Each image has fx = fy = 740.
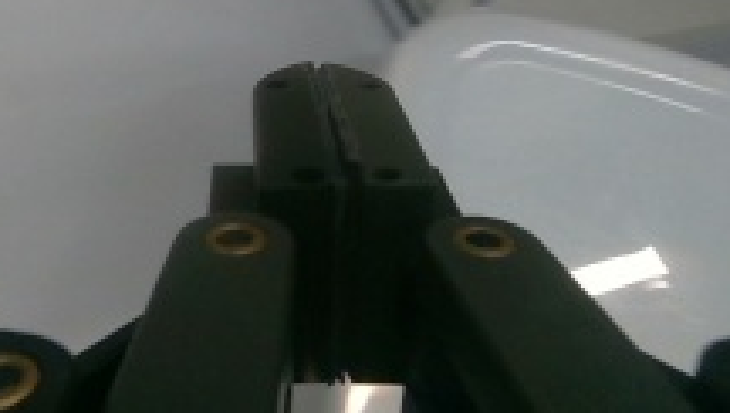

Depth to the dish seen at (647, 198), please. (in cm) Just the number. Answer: 22.0
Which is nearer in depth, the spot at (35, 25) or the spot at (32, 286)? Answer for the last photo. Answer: spot at (32, 286)
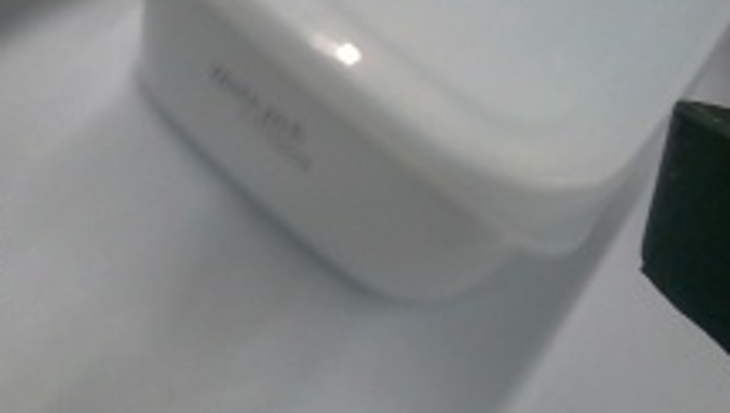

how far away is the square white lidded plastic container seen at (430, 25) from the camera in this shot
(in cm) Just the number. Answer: 13.5
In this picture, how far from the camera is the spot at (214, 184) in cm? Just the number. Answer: 17.8
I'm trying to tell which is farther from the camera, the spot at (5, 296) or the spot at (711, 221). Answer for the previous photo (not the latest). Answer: spot at (711, 221)
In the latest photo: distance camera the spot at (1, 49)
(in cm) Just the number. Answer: 17.6
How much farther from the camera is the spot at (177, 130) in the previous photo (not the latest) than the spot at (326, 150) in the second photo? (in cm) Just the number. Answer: 4.8
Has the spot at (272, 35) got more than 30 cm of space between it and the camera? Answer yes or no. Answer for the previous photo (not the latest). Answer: no
